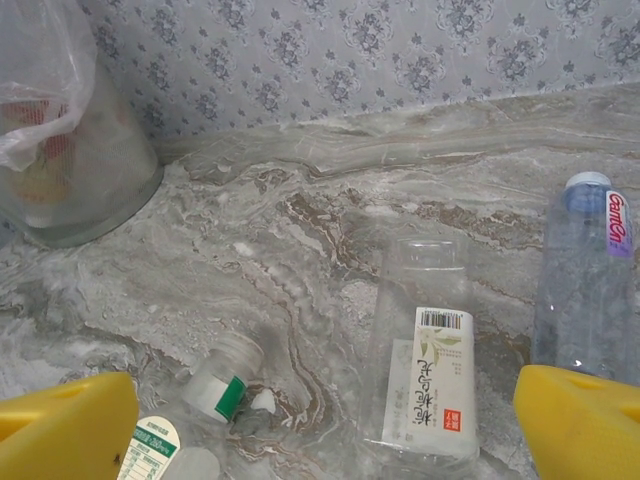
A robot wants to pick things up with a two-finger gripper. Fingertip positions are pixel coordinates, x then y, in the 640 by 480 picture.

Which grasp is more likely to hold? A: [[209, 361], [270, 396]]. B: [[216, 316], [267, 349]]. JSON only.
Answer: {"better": "A", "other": "finger_hits_object"}

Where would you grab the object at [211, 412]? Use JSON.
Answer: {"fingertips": [[206, 443], [255, 337]]}

